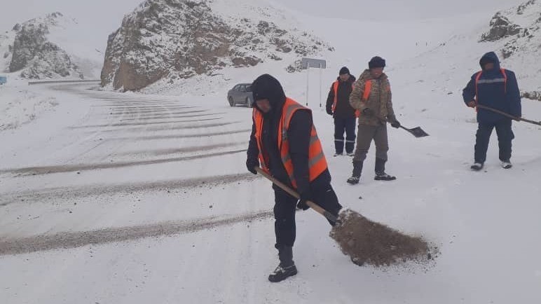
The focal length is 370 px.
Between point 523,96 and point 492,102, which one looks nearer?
point 492,102

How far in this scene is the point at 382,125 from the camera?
5.32m

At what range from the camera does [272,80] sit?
2.85m

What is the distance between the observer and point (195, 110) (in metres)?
17.5

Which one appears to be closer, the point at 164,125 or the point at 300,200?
the point at 300,200

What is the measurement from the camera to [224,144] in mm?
8969

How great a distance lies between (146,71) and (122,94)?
192 inches

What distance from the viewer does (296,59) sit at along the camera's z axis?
113ft

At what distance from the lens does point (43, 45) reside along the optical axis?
225 ft

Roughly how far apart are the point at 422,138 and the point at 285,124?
615 cm

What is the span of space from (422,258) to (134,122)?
1155 centimetres

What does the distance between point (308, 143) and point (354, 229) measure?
1113mm

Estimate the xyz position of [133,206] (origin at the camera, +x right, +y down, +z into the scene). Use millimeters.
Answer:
(-1871, 742, 5047)

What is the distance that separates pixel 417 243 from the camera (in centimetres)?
350

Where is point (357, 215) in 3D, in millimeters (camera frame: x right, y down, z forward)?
(825, 605, 3523)

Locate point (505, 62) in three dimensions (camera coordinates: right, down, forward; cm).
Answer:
(914, -347, 1437)

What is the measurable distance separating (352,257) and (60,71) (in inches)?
3005

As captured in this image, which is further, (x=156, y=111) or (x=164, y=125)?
(x=156, y=111)

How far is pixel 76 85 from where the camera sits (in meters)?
50.2

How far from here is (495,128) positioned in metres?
5.48

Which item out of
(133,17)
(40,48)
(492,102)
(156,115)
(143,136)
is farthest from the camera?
(40,48)

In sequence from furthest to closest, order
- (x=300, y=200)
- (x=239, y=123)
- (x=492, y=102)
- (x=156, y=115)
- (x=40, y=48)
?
(x=40, y=48) > (x=156, y=115) > (x=239, y=123) > (x=492, y=102) > (x=300, y=200)

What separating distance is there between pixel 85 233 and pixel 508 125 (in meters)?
5.87
